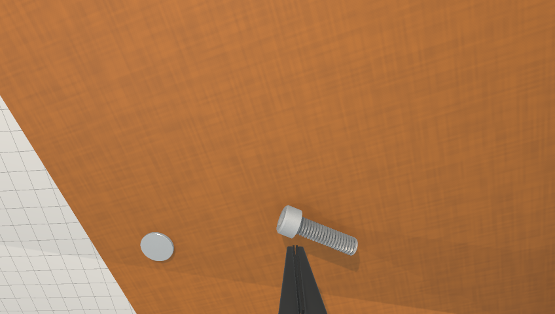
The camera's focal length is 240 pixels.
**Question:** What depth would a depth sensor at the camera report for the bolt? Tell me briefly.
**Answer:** Approximately 15 centimetres.

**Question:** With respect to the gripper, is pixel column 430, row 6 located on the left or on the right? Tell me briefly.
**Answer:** The answer is right.

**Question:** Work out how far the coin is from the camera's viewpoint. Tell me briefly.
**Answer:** 17 centimetres or so.

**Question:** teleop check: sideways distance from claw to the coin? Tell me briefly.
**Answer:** 10 centimetres left to line up with the coin.

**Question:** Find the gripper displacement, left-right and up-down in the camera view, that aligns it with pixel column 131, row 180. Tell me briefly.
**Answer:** Move 11 centimetres left and 3 centimetres up.

